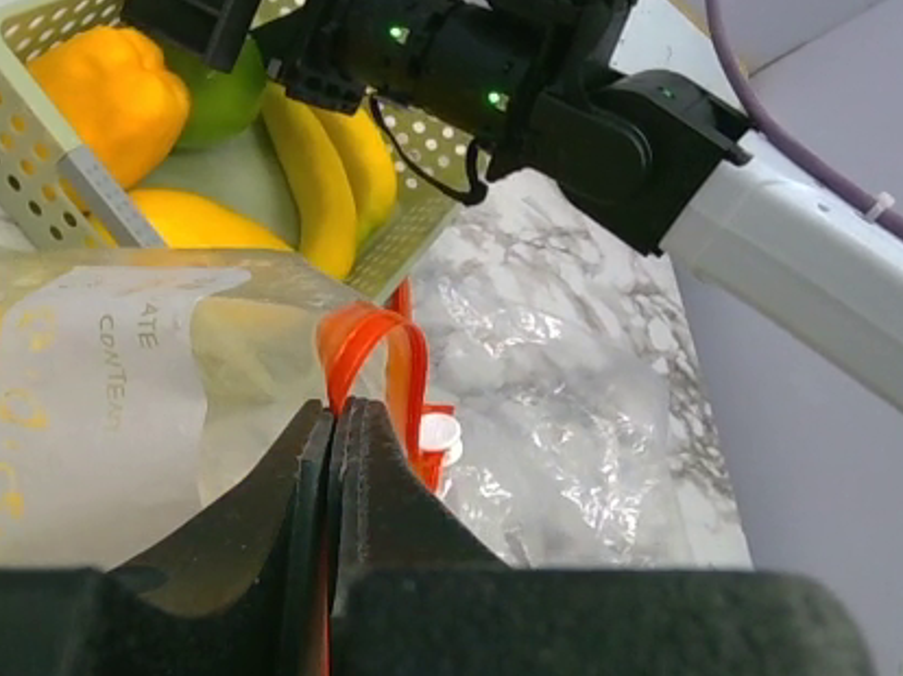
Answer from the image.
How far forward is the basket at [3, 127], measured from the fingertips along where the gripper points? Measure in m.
0.216 meters
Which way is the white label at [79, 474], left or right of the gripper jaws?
left
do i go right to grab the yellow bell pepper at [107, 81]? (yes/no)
no
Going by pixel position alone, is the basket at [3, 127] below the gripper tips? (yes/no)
no
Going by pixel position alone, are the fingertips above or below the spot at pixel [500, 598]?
above
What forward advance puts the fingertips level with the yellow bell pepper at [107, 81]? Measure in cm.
23.3 centimeters
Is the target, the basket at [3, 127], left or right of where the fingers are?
left
